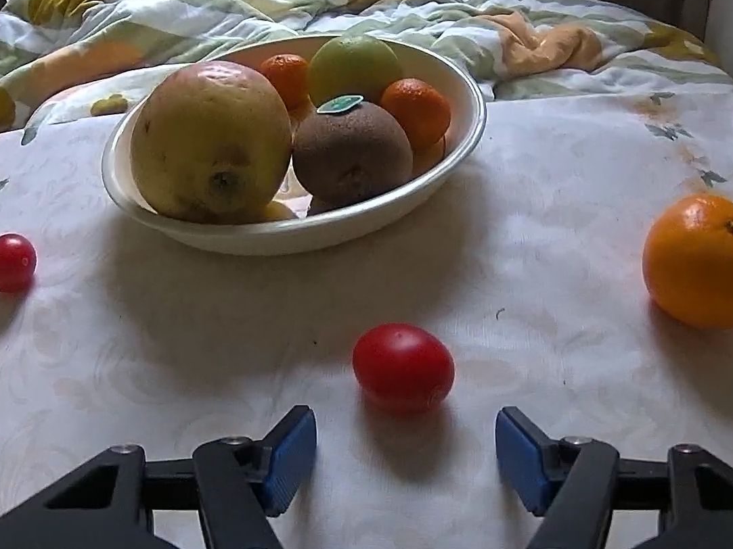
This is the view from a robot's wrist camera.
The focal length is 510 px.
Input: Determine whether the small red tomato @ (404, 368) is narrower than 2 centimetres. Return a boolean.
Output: false
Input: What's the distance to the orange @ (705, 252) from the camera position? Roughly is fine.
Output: 16 centimetres
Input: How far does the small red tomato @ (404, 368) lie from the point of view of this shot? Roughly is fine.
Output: 15 centimetres
